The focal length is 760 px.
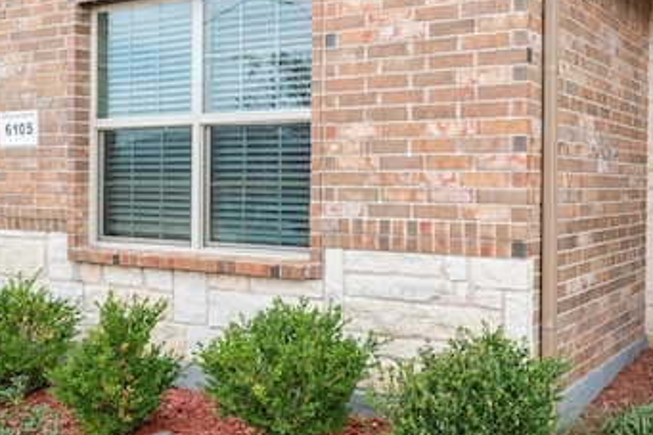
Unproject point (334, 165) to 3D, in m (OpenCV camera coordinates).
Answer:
(0.05, -0.29, 4.26)

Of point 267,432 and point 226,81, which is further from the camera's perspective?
point 226,81

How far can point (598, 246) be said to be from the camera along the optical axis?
4476mm

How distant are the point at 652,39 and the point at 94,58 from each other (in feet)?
13.2

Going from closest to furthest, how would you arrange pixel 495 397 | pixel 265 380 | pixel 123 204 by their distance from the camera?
1. pixel 495 397
2. pixel 265 380
3. pixel 123 204

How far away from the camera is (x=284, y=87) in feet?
15.2

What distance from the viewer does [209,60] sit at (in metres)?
4.98

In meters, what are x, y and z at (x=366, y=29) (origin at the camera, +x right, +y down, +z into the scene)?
(0.22, -1.03, 4.11)

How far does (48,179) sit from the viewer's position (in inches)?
223

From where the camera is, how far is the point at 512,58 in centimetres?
360

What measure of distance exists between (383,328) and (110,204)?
98.0 inches

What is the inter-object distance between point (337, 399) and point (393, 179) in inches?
46.6

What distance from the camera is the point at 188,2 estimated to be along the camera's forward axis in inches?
199

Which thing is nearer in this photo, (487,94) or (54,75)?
(487,94)

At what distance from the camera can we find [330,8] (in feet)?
13.9

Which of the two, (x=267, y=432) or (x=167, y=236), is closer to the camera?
(x=267, y=432)

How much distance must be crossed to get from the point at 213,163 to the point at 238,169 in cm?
21

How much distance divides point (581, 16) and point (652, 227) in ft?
6.61

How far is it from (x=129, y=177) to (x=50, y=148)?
605 millimetres

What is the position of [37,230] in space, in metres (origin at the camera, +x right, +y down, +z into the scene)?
(-2.04, 0.09, 5.77)

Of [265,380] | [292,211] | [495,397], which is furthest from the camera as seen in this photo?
[292,211]

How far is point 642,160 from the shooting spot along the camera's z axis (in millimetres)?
5261

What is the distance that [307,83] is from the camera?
453 centimetres
